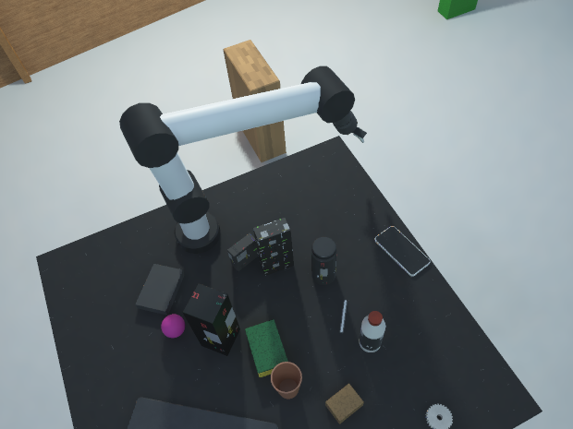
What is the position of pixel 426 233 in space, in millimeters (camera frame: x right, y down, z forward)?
(652, 90, 2372)

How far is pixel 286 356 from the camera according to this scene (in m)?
1.175

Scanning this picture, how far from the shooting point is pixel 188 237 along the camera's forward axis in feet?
4.501

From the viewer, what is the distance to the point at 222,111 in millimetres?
1093

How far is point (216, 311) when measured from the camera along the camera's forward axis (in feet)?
3.496

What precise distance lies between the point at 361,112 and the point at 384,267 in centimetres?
167.0

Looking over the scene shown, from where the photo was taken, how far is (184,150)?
9.018ft

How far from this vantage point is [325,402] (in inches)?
44.14

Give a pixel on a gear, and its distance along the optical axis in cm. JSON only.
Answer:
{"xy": [444, 415], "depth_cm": 110.6}

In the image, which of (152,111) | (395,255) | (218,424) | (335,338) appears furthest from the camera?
(395,255)

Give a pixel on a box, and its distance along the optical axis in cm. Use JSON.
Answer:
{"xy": [274, 245], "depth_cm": 123.3}

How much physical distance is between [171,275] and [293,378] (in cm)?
41.3

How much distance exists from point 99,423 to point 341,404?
1.791 feet

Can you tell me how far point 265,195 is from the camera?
4.867ft

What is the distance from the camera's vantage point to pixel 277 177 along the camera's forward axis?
1.517m

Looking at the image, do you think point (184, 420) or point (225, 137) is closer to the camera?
point (184, 420)

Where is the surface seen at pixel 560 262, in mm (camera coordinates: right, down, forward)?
(1212, 213, 2250)

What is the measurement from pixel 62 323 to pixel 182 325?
1.061 feet

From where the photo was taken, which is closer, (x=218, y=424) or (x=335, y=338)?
(x=218, y=424)
